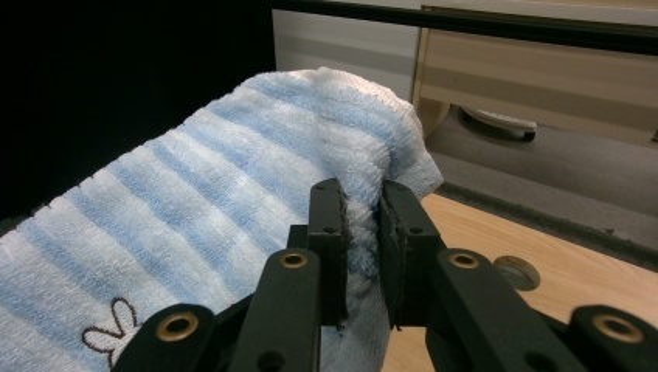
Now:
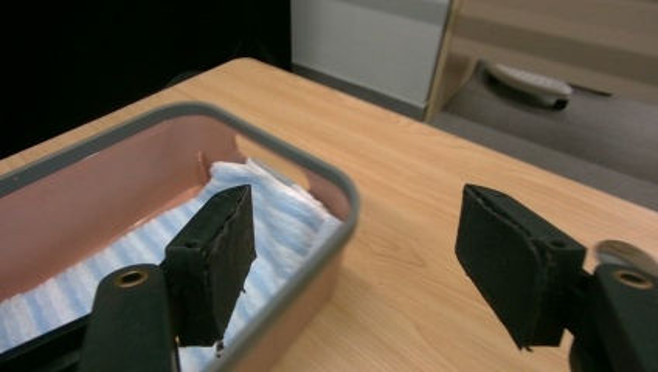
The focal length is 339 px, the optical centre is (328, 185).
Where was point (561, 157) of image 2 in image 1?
[531, 185]
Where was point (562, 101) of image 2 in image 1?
[530, 133]
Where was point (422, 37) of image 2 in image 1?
[396, 86]
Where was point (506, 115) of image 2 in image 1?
[480, 149]
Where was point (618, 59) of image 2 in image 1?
[563, 99]
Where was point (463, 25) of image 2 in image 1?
[429, 74]
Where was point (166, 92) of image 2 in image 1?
hidden
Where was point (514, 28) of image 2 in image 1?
[473, 76]
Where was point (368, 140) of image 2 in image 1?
hidden
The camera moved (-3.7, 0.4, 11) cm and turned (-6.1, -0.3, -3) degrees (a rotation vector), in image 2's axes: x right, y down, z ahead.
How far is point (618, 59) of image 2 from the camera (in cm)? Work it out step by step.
Same point in image 1: (563, 99)
Lens distortion: small
With the camera's turn undone = (563, 99) rotated by (6.1, 0.3, 3) degrees = (578, 72)
Shift in x = 578 - 618 = -40 px
Pixels from centre = 578 - 328 = 250 px
Depth = (focal length × move right - pixels from centre × move ahead) / shift = (339 × (-3.7) - 250 × 11) / (-40) = (-1254.3 - 2750) / (-40) = -4004.3 / (-40) = 100.1 cm
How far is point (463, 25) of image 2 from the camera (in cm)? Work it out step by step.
Same point in image 1: (429, 74)
Lens distortion: small
With the camera's turn undone = (429, 74) rotated by (6.1, 0.3, 3) degrees = (442, 38)
Shift in x = 442 - 463 = -21 px
Pixels from centre = 442 - 328 = 114 px
Depth = (focal length × move right - pixels from centre × move ahead) / shift = (339 × (-3.7) - 114 × 11) / (-21) = (-1254.3 - 1254) / (-21) = -2508.3 / (-21) = 119.4 cm
